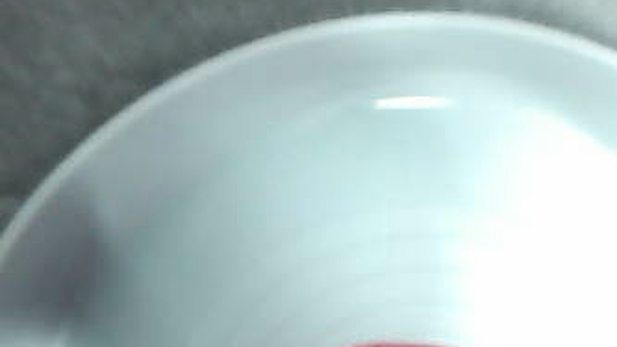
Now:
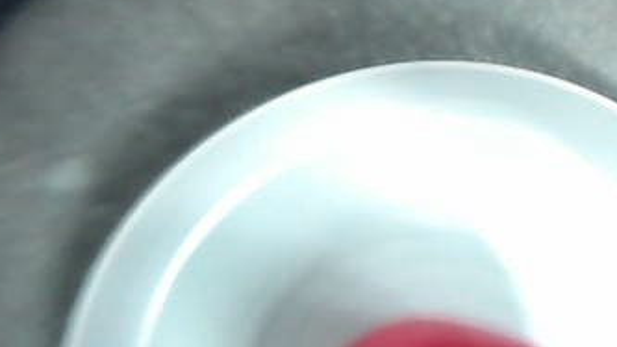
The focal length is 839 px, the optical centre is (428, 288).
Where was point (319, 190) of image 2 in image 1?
[281, 181]
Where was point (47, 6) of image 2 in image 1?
out of view
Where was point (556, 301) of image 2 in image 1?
[576, 324]
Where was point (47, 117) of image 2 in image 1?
out of view
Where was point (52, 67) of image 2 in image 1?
out of view
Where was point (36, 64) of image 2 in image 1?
out of view
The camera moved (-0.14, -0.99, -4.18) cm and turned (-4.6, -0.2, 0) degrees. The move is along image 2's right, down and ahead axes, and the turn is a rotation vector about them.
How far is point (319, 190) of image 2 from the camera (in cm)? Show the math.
Match in image 1: (281, 181)
Lens distortion: small
With the camera's turn undone = (281, 181) rotated by (4.6, 0.2, 0) degrees = (282, 112)
Disparity in y = 112 - 190 = -78 px
Pixels from centre = 112 - 288 = -176 px
Depth = (focal length × move down - pixels from centre × move ahead) / disparity = (839 × (-0.99) - (-176) × (-4.18)) / (-78) = (-830.61 - 735.68) / (-78) = -1566.29 / (-78) = 20.1 cm
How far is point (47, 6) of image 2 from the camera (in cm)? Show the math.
Match in image 1: out of view, so can't triangulate
Depth by eye ≈ 19.1 cm
